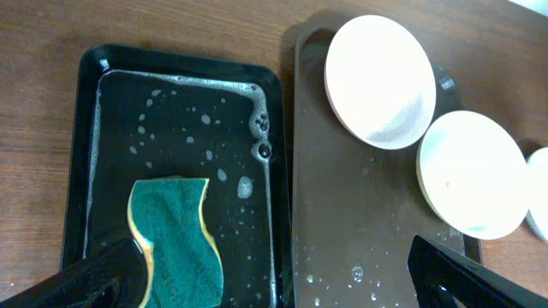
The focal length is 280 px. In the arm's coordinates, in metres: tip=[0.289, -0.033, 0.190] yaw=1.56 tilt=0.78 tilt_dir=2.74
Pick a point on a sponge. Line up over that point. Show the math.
Sponge: at (175, 242)
Where the gripper would land: (204, 236)
Gap right in the image ≈ -0.025 m
Gap up in the image ≈ -0.005 m
Image right, in the arm's axes = (cos(yaw), sin(yaw)) = (cos(1.56), sin(1.56)) = (0.011, 1.000)
Image up, in the arm's axes = (-sin(yaw), cos(yaw)) = (-1.000, 0.011)
Move = gap right * image right + gap up * image up = -0.025 * (0.011, 1.000) + (-0.005) * (-1.000, 0.011) = (0.005, -0.025) m
Goal = tip + move = (0.289, -0.033) + (0.005, -0.025) = (0.294, -0.058) m
Length of the move = sqrt(0.005^2 + (-0.025)^2) = 0.025 m
Lined up to begin with (within 0.02 m)? 0.025 >= 0.02, so no
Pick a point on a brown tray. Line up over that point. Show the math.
Brown tray: at (362, 210)
Where the gripper would land: (204, 236)
Gap right in the image ≈ 0.198 m
Gap up in the image ≈ 0.029 m
Image right, in the arm's axes = (cos(yaw), sin(yaw)) = (cos(1.56), sin(1.56)) = (0.011, 1.000)
Image up, in the arm's axes = (-sin(yaw), cos(yaw)) = (-1.000, 0.011)
Move = gap right * image right + gap up * image up = 0.198 * (0.011, 1.000) + 0.029 * (-1.000, 0.011) = (-0.027, 0.198) m
Goal = tip + move = (0.289, -0.033) + (-0.027, 0.198) = (0.262, 0.165) m
Length of the move = sqrt((-0.027)^2 + 0.198^2) = 0.200 m
Lined up to begin with (within 0.02 m)? 0.200 >= 0.02, so no
